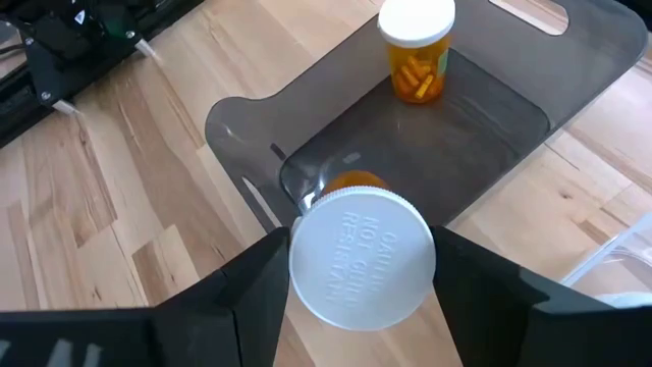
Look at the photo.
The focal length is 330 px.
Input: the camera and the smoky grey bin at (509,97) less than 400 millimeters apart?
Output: Yes
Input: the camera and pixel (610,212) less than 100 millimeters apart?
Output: No
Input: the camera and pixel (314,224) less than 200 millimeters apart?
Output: Yes
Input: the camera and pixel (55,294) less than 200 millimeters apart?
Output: No
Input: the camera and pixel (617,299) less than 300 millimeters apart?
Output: Yes
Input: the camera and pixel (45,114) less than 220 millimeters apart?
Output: No
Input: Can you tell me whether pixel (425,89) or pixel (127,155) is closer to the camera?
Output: The nearer one is pixel (425,89).
